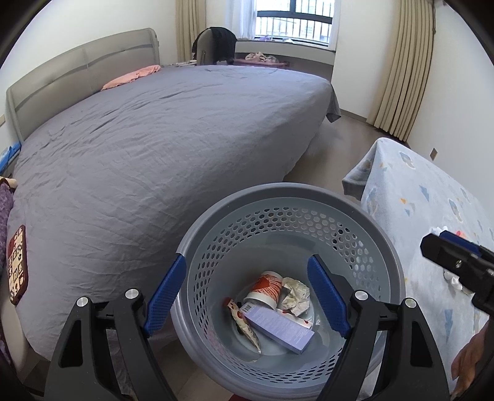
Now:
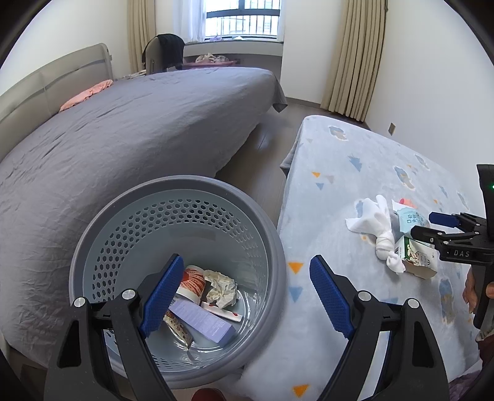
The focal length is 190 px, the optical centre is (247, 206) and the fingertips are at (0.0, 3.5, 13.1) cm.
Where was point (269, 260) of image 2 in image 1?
[391, 276]
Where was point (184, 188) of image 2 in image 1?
[303, 197]
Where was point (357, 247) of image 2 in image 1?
[433, 268]
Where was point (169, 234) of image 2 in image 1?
[265, 240]
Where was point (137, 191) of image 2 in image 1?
[254, 193]
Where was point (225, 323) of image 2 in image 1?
[308, 331]
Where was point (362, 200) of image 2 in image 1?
[434, 228]
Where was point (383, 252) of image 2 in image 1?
[449, 273]
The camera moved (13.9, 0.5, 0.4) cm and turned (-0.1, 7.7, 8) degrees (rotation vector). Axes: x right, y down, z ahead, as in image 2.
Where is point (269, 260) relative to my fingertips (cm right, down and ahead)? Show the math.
Match in image 1: (391, 276)
Lens distortion: too large to triangulate
Depth ≈ 18.1 cm
Right of the camera ≈ 2.1 cm
Down from the camera ≈ 5.3 cm
From the fingertips = (right, down, depth) − fingertips = (2.1, 5.3, 18.1) − (0.0, 3.5, 13.1) = (2.1, 1.8, 5.0) cm
Is that point where the fingertips would close? no
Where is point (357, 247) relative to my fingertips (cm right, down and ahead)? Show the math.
Match in image 1: (433, 268)
Lens distortion: too large to triangulate
Depth ≈ 21.1 cm
Right of the camera ≈ 14.1 cm
Down from the camera ≈ 5.3 cm
From the fingertips = (right, down, depth) − fingertips = (14.1, 5.3, 21.1) − (0.0, 3.5, 13.1) = (14.1, 1.8, 8.0) cm
Is that point where the fingertips would close? no
